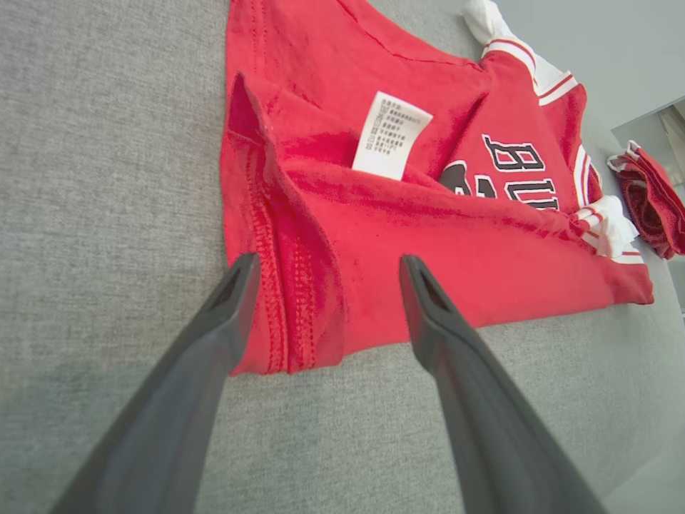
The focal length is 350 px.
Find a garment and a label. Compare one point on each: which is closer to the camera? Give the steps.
Garment: pixel (481, 245), depth ≈ 20.8 cm
Label: pixel (396, 122), depth ≈ 14.4 cm
Depths: 14.4 < 20.8
Closer: label
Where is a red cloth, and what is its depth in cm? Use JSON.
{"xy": [669, 229], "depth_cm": 39.9}
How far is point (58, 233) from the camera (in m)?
0.109
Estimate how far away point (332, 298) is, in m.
0.135
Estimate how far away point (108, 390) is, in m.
0.106
